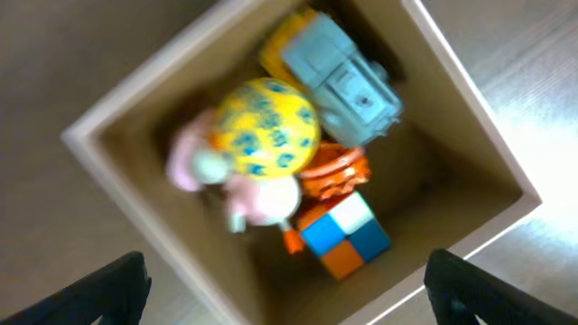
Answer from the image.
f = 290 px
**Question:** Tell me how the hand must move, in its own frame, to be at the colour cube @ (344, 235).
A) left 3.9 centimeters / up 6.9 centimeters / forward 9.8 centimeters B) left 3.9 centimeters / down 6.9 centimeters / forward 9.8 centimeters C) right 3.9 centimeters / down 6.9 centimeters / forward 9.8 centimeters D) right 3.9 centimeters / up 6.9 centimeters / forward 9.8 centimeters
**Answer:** C

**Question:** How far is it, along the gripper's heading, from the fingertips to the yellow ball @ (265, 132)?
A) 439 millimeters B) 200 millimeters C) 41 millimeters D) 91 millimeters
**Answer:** D

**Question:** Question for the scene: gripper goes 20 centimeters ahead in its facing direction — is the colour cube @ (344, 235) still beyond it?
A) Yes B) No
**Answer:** B

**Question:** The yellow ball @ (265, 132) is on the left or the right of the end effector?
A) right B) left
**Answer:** B

